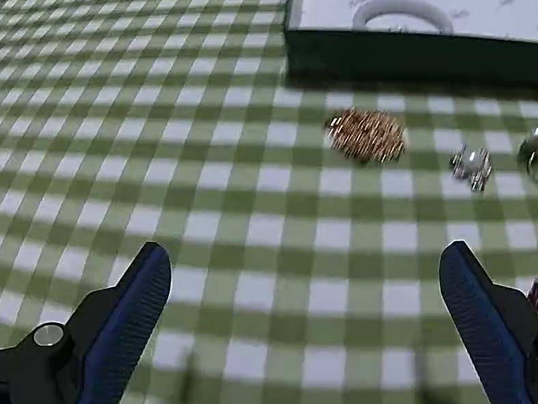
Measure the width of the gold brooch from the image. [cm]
Around 4.0 centimetres across.

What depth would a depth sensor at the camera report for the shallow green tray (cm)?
It's about 22.4 centimetres away.

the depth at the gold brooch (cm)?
21.3 centimetres from the camera.

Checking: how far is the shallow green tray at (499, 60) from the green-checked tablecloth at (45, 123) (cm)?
My estimate is 27.8 centimetres.

